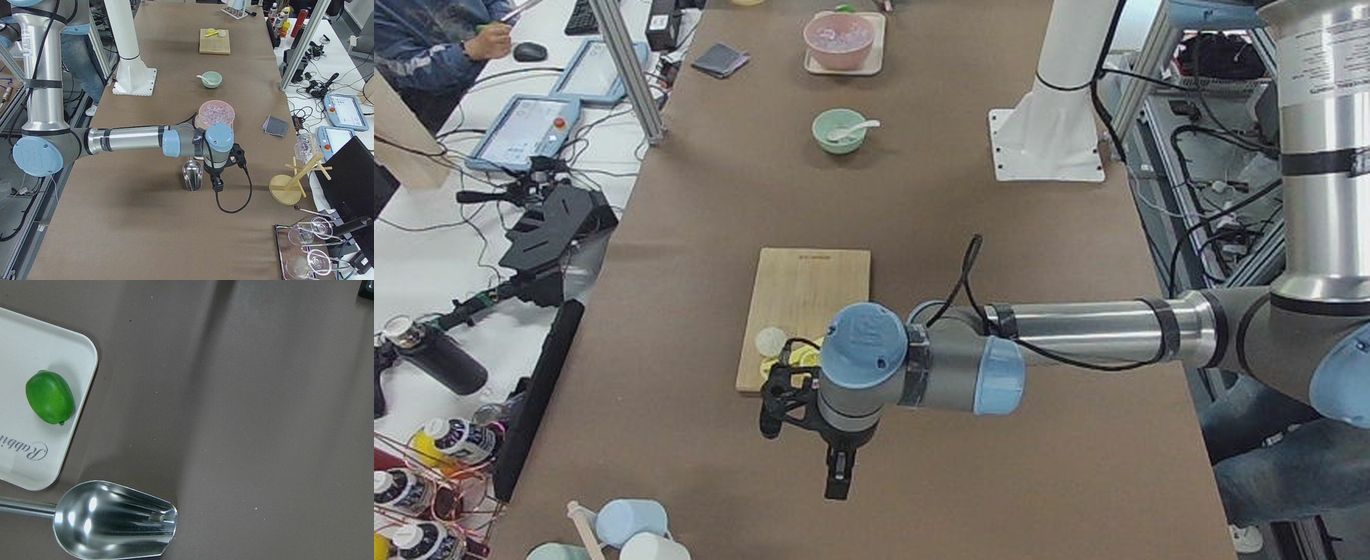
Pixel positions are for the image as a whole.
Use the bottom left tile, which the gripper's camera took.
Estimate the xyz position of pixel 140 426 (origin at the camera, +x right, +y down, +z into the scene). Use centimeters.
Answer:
(-6.5, 1.0, 36.6)

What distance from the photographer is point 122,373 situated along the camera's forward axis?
14.52 inches

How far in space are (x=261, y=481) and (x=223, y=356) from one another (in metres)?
0.173

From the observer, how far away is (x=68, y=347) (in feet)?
1.223

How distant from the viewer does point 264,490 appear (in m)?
0.353

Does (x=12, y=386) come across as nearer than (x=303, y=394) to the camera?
No

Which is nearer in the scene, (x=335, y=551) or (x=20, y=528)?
(x=335, y=551)

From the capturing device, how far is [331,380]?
1.151 feet

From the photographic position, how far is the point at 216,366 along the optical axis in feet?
1.184

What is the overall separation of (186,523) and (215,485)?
2.43 inches

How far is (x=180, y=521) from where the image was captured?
0.359 metres

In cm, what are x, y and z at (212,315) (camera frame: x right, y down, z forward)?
(3.3, -13.9, 36.3)

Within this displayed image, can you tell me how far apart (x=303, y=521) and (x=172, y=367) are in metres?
0.265

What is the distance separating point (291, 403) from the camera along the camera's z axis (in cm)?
35.3

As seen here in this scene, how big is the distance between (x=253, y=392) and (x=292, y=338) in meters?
0.087

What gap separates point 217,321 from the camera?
36.2cm

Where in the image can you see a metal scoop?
(114,519)
